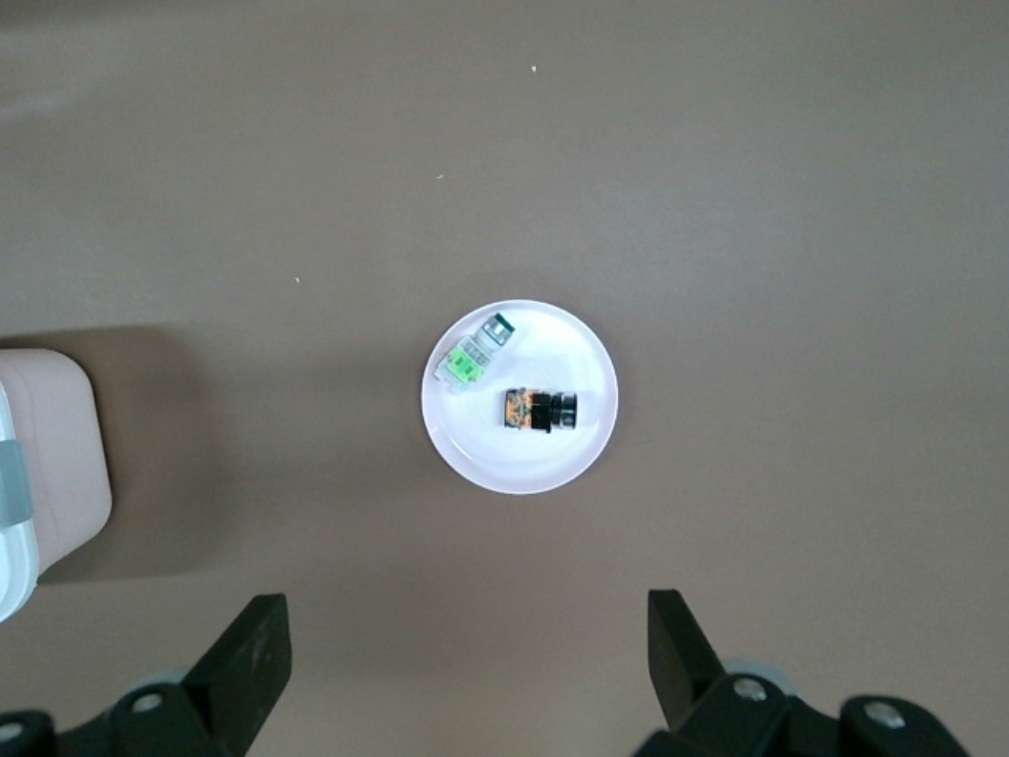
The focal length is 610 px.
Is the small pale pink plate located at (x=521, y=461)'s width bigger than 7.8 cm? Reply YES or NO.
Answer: YES
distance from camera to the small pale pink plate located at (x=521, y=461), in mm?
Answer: about 597 mm
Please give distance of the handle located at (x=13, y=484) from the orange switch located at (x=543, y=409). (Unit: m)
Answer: about 0.428 m
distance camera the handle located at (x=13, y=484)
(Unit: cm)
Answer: about 46.3 cm
